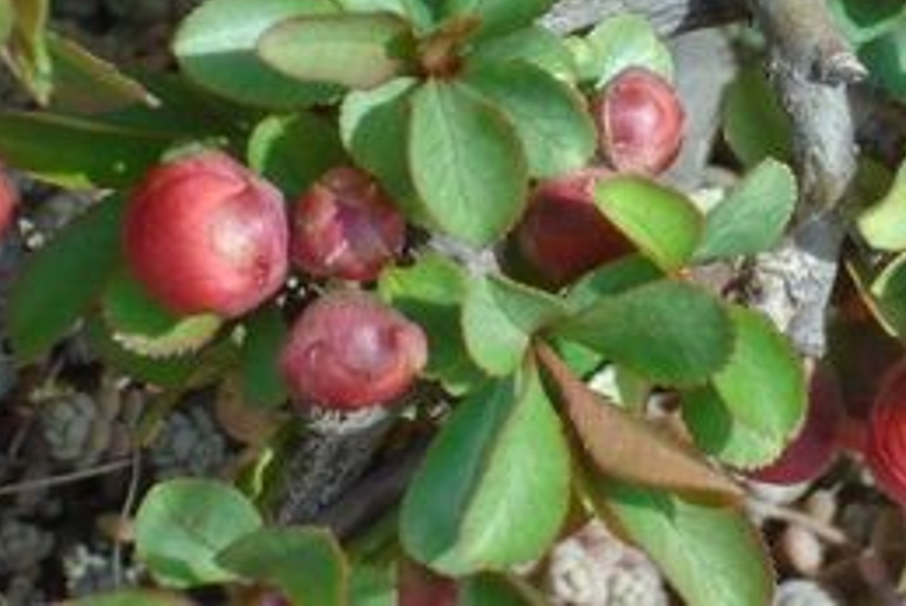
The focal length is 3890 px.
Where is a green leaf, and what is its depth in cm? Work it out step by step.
Pixel: (491, 481)
Opposite edges: (442, 572), (543, 390)
Size in pixels = √((543 − 442)² + (572 − 390)²) = 208 px
True size ≈ 1.7 cm
Depth = focal length × true size ÷ size in pixels = 3890 × 1.7 ÷ 208 = 31.8 cm
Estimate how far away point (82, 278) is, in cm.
34.7
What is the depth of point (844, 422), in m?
0.363
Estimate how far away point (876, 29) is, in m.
0.357
